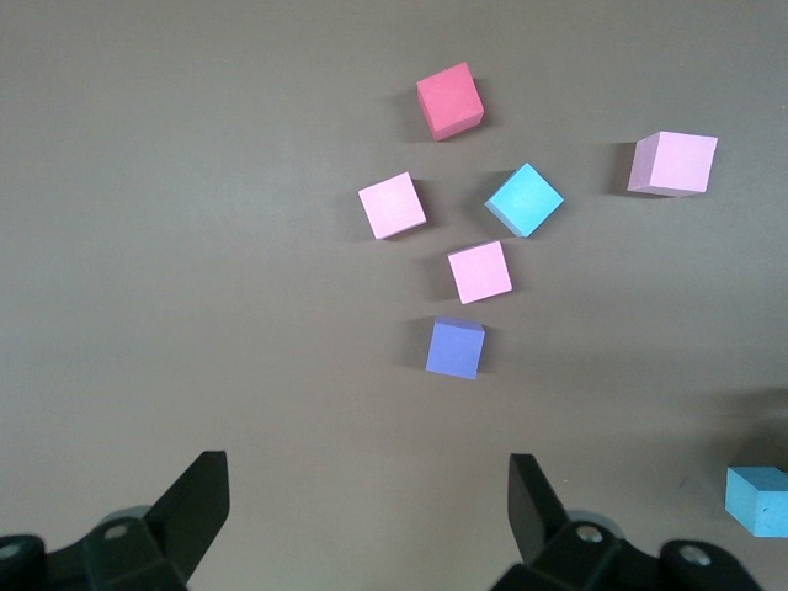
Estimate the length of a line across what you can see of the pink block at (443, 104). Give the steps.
Actual size ≈ 6.3 cm
Edge pixels: (424, 112), (477, 91)
Size in pixels = sqrt((477 - 424)^2 + (112 - 91)^2) = 57 px
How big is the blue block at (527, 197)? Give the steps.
Actual size ≈ 6.6 cm
Edge pixels: (503, 222), (545, 181)
Size in pixels = sqrt((545 - 503)^2 + (222 - 181)^2) = 59 px
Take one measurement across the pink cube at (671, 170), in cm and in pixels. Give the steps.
Actual size ≈ 6.6 cm
Edge pixels: (668, 195), (676, 134)
Size in pixels = sqrt((676 - 668)^2 + (195 - 134)^2) = 62 px
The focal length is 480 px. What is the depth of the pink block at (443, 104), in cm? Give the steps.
Depth = focal length * actual size / size in pixels = 480 * 6.3 / 57 = 53.1 cm
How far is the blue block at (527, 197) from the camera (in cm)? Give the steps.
Depth = focal length * actual size / size in pixels = 480 * 6.6 / 59 = 53.7 cm
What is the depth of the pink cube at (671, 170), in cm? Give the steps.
Depth = focal length * actual size / size in pixels = 480 * 6.6 / 62 = 51.1 cm
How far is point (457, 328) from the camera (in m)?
0.57
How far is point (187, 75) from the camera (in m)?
0.62
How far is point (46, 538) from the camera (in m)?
0.72
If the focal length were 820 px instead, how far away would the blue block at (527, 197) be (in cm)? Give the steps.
Depth = focal length * actual size / size in pixels = 820 * 6.6 / 59 = 91.7 cm
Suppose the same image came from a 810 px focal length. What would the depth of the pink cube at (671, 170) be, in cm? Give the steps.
Depth = focal length * actual size / size in pixels = 810 * 6.6 / 62 = 86.2 cm
